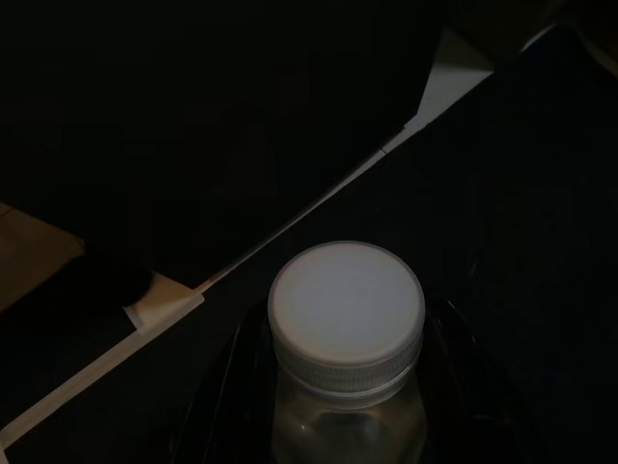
Depth-wise, the surface at column 419, row 208 exceeds the surface at column 345, row 391 by 575 millimeters.
